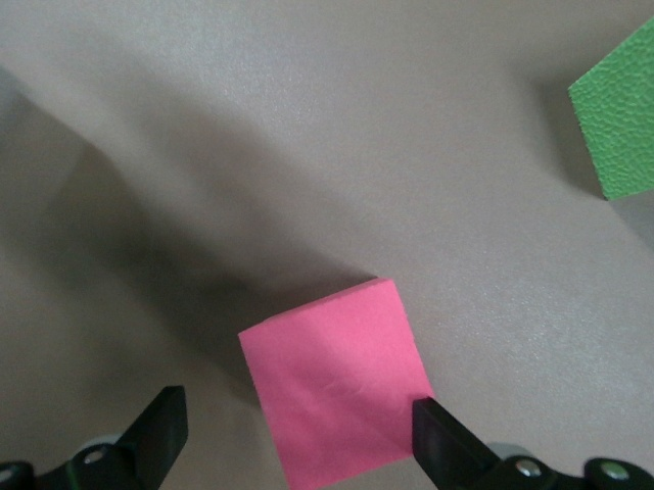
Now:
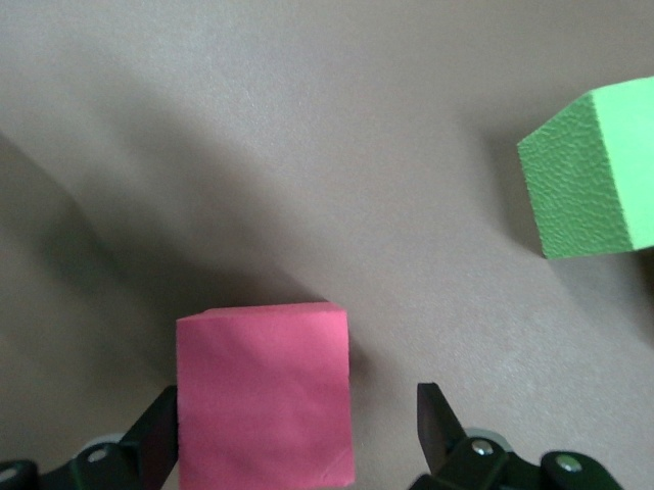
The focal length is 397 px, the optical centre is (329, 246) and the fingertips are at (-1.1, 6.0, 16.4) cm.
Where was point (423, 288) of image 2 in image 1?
[483, 241]
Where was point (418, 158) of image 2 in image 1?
[465, 113]
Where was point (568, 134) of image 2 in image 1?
[634, 63]
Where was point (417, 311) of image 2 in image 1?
[478, 265]
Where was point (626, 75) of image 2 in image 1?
out of view
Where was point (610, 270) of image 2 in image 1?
out of view
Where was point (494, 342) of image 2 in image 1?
[560, 288]
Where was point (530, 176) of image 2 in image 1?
[586, 117]
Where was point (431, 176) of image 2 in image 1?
[482, 128]
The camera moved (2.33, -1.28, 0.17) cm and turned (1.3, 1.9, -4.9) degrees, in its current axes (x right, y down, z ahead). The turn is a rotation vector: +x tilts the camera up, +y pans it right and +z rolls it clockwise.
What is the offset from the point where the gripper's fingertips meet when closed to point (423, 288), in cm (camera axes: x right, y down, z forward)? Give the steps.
In image 1: (483, 241)
Lens distortion: small
Without the rotation = (483, 241) rotated by (-1.3, -1.9, 4.9) degrees = (468, 262)
Shift in x = 468 - 423 = 45 px
Pixels from centre = 468 - 329 = 139 px
Depth = (focal length · move right - pixels from centre · move ahead) / shift = (397 · 2.33 - 139 · 0.17) / 45 = (925.01 - 23.63) / 45 = 901.38 / 45 = 20.0 cm
Right of the camera = (x - centre x) · depth / focal length = (423 - 329) · 20.0 / 397 = 4.7 cm
Down from the camera = (y - centre y) · depth / focal length = (288 - 246) · 20.0 / 397 = 2.1 cm
Offset = (right, down, depth) - fingertips = (4.7, 2.1, 20.0) - (-1.1, 6.0, 16.4) = (5.8, -3.9, 3.6) cm
If I closed now, would that point be between the fingertips? no
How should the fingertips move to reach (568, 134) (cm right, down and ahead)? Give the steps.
In image 1: (634, 63)
Lens distortion: small
Without the rotation = (634, 63) rotated by (-1.3, -1.9, 4.9) degrees = (624, 103)
Shift in x = 624 - 568 = 56 px
Pixels from centre = 624 - 329 = 295 px
Depth = (focal length · move right - pixels from centre · move ahead) / shift = (397 · 2.33 - 295 · 0.17) / 56 = (925.01 - 50.15) / 56 = 874.86 / 56 = 15.6 cm
Right of the camera = (x - centre x) · depth / focal length = (568 - 329) · 15.6 / 397 = 9.4 cm
Down from the camera = (y - centre y) · depth / focal length = (134 - 246) · 15.6 / 397 = -4.4 cm
Offset = (right, down, depth) - fingertips = (9.4, -4.4, 15.6) - (-1.1, 6.0, 16.4) = (10.5, -10.4, -0.8) cm
If I closed now, would that point be between the fingertips? no
